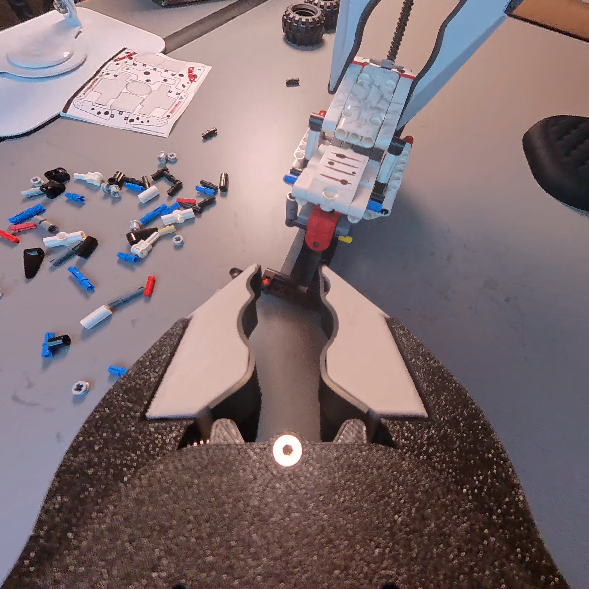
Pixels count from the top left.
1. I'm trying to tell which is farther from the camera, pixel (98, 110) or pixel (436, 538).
pixel (98, 110)
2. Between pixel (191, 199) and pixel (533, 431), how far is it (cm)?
29.2 cm
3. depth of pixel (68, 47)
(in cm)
27.5 cm
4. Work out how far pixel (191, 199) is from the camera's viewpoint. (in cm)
20.7 cm
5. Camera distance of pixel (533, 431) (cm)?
15.5 cm
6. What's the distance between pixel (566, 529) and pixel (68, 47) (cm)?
58.5 cm
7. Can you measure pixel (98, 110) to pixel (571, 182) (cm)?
46.0 cm
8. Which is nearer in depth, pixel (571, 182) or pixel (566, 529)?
pixel (566, 529)
